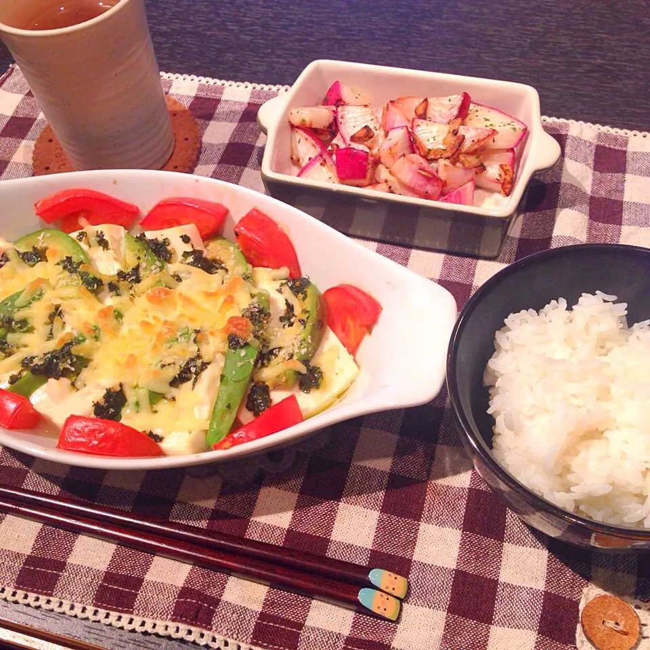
Operator: Judging by the image, how wide do you think the white turnip slice seen at x=496, y=122 is?
a: 23 millimeters b: 46 millimeters c: 11 millimeters d: 93 millimeters
Robot: a
Operator: Hey, which is nearer the camera, the cork coaster seen at x=177, y=162 or the tomato wedge seen at x=105, y=438?
a: the cork coaster b: the tomato wedge
Robot: b
Operator: Would a 41 millimeters slot accommodate the avocado slice seen at x=290, y=326 widthwise?
a: No b: Yes
Robot: b
Operator: Do you know how wide the patterned chopstick tip seen at x=389, y=582 is?
Robot: 9 millimeters
Operator: Which is closer: the white turnip slice seen at x=496, y=122, the avocado slice seen at x=290, y=326?
a: the avocado slice b: the white turnip slice
Robot: a
Operator: Between the patterned chopstick tip seen at x=389, y=582 and the cork coaster seen at x=177, y=162, who has larger size in reality?
a: the patterned chopstick tip b: the cork coaster
Robot: b
